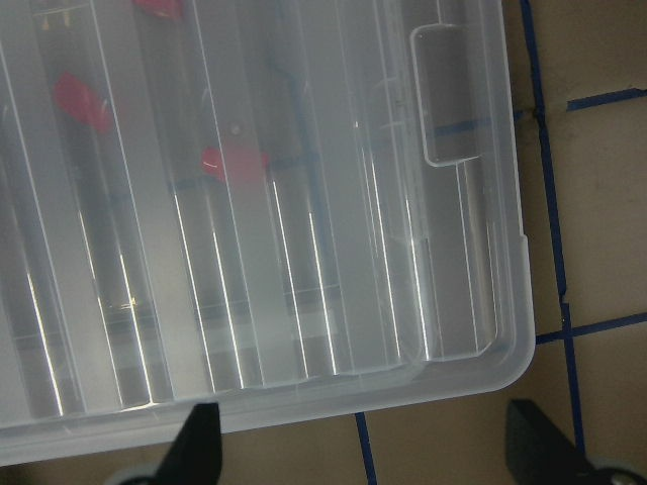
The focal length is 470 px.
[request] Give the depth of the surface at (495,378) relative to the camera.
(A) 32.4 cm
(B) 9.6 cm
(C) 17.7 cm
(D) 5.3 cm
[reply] (A) 32.4 cm
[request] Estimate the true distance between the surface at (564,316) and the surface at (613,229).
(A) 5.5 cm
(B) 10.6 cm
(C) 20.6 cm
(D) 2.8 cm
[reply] (B) 10.6 cm
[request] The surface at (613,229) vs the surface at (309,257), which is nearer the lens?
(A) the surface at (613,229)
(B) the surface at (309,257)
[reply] (B) the surface at (309,257)
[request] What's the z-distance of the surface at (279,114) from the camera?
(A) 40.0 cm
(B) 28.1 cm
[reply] (A) 40.0 cm
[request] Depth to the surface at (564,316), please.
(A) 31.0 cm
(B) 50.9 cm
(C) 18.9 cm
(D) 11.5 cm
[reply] (B) 50.9 cm
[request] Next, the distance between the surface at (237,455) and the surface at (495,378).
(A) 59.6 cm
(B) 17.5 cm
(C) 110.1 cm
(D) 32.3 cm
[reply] (D) 32.3 cm
